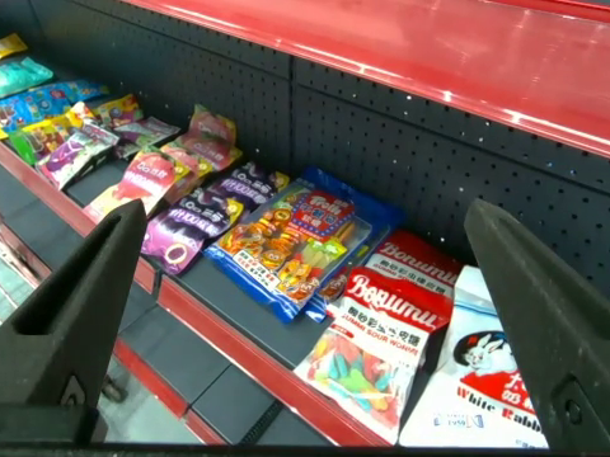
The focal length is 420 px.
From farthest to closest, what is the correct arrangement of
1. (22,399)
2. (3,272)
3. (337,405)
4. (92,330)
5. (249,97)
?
(3,272) > (249,97) > (337,405) > (92,330) > (22,399)

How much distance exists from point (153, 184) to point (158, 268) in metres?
0.158

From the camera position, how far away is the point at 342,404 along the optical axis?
465 mm

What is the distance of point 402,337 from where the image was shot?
47.9 centimetres

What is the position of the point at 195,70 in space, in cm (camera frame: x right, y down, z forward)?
(-20.2, -29.2, 76.0)

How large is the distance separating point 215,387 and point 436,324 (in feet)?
1.875

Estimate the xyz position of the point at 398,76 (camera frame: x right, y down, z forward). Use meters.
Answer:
(0.037, -0.061, 0.171)

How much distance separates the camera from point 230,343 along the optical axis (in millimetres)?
530

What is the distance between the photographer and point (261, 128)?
735mm

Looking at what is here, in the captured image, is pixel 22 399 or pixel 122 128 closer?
pixel 22 399

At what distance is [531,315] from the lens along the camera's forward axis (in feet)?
0.325

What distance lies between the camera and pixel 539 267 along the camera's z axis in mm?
103

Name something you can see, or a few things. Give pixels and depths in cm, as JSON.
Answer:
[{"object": "red shelf lip", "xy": [477, 64], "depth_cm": 15.6}]

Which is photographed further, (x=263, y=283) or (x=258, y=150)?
(x=258, y=150)

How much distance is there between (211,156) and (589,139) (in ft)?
2.165

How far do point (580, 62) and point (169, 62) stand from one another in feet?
2.585

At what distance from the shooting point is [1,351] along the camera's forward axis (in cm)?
7.2

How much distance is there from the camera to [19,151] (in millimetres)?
758
